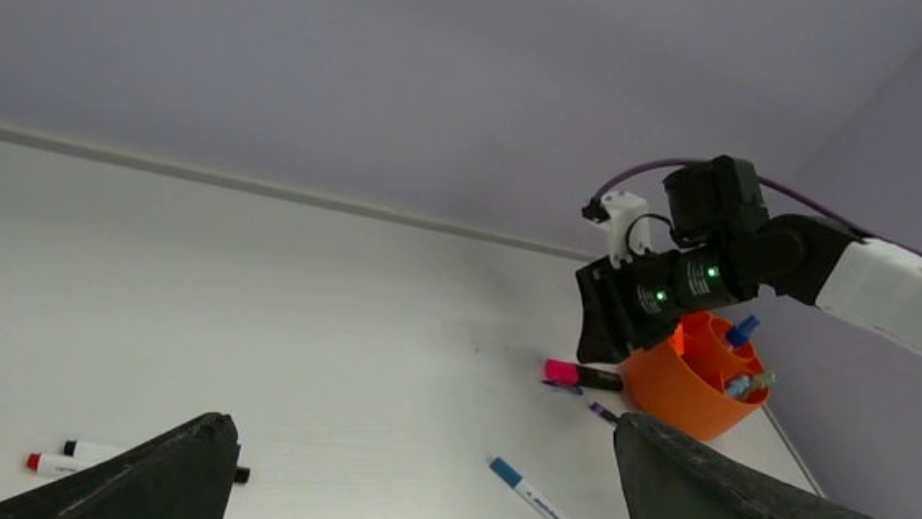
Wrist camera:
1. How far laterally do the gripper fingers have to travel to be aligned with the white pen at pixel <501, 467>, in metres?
Roughly 0.054 metres to the right for the white pen at pixel <501, 467>.
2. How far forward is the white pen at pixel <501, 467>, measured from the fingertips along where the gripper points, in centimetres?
Around 20.8 centimetres to go.
